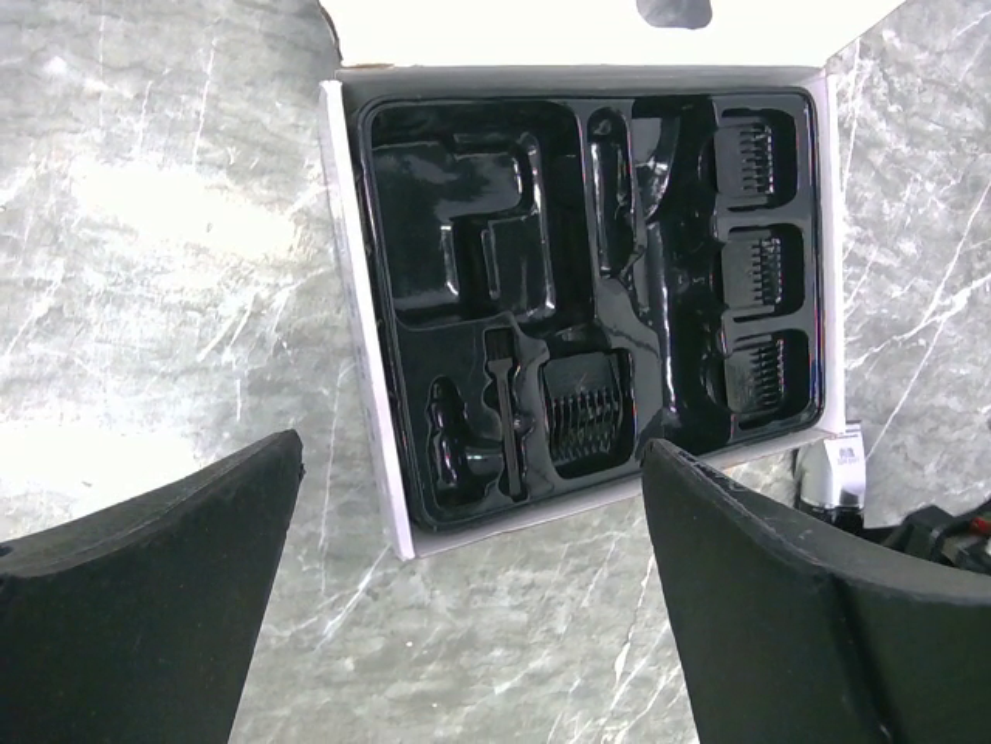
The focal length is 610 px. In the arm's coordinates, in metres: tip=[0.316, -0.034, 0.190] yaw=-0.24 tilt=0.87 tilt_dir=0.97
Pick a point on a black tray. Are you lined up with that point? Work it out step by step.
Black tray: at (449, 264)
Where the gripper would land if lowered vertically: (375, 395)
Offset right in the picture ~ 0.047 m
Offset up in the picture ~ 0.061 m
Picture right, in the arm's axes = (cos(yaw), sin(yaw)) = (cos(-0.24), sin(-0.24)) = (0.971, -0.238)
Picture up, in the arm's axes = (-sin(yaw), cos(yaw)) = (0.238, 0.971)
Move = offset right * picture right + offset up * picture up = 0.047 * (0.971, -0.238) + 0.061 * (0.238, 0.971) = (0.060, 0.048) m
New position = tip + move = (0.316, -0.034) + (0.060, 0.048) = (0.376, 0.014) m
Length of the move = sqrt(0.060**2 + 0.048**2) = 0.077 m
Lined up (within 0.02 m)? 0.077 >= 0.02, so no
